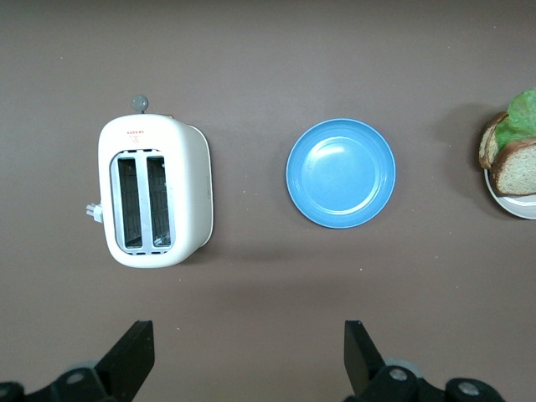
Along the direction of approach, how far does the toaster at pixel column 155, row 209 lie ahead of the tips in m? 0.316 m
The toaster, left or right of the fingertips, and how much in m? 0.160 m left
